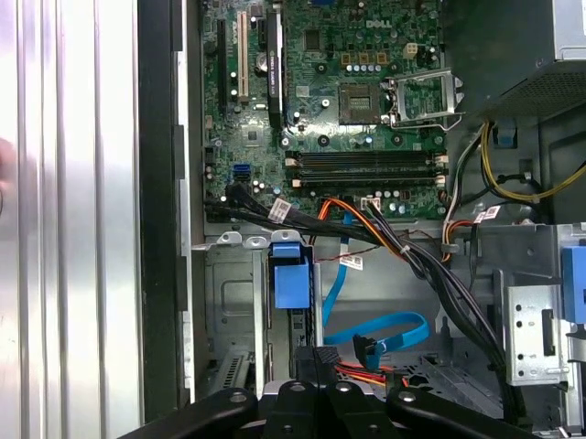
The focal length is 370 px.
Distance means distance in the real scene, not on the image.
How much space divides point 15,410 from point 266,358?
32.3 cm

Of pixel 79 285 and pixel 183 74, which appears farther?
pixel 79 285

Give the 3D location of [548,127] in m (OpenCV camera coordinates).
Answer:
(0.265, -0.099, 0.370)

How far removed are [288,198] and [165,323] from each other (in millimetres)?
194

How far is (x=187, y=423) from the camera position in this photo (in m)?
0.097

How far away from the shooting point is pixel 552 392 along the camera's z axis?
23.3 centimetres

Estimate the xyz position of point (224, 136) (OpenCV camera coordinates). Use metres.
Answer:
(-0.066, -0.087, 0.365)

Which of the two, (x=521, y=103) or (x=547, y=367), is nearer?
(x=547, y=367)

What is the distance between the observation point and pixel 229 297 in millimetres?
376

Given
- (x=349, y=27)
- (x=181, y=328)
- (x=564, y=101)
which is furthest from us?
(x=349, y=27)

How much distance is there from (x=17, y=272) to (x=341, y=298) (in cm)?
33.9

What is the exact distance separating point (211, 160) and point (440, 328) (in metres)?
0.265

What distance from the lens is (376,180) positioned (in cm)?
35.6

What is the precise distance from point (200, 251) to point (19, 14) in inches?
14.55

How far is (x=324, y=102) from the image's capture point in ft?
1.203

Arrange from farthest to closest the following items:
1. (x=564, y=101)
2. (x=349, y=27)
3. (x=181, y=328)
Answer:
(x=349, y=27), (x=564, y=101), (x=181, y=328)

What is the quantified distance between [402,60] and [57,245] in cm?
40.7

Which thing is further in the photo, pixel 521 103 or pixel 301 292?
pixel 521 103

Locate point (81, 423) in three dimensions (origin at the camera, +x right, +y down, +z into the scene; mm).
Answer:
(-218, 208, 372)

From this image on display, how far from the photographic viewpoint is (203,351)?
32.9 cm

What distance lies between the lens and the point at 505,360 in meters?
0.225

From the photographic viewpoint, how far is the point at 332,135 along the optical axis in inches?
14.49

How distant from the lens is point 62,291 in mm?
376
